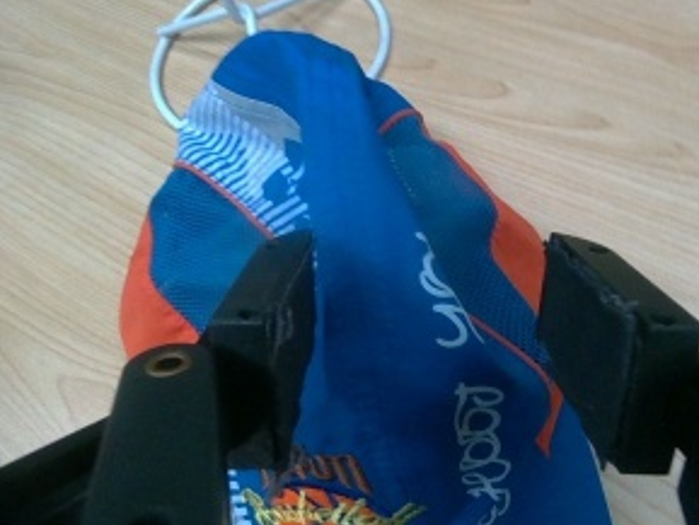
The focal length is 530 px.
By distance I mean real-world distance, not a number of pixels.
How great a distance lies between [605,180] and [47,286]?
26.4 centimetres

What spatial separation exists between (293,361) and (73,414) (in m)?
0.18

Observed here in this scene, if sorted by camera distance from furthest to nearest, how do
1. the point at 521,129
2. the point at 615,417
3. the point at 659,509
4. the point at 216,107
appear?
the point at 521,129, the point at 216,107, the point at 659,509, the point at 615,417

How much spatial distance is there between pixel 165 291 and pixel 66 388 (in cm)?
7.2

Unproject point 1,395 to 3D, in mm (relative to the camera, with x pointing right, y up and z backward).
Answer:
(-152, -58, -236)

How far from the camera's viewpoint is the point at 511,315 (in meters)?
0.15

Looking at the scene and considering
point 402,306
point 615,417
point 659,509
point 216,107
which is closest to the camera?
point 615,417

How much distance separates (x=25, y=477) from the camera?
0.06 meters

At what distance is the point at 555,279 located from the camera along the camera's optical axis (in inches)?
3.82

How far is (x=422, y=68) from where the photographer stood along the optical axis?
0.27 meters

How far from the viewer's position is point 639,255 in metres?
0.21

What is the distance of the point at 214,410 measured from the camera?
2.46 inches

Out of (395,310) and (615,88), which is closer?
(395,310)

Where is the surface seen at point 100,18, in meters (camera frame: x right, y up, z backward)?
(-0.160, 0.157, -0.340)

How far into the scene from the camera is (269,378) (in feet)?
0.25

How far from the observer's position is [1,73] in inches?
13.11

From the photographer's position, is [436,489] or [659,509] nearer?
[436,489]

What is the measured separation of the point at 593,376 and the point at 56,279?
0.25 m

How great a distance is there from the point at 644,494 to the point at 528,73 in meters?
0.20

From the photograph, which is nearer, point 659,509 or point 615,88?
point 659,509

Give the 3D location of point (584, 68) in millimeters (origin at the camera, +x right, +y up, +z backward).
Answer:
(118, 98, -256)

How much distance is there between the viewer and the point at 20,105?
31.7cm
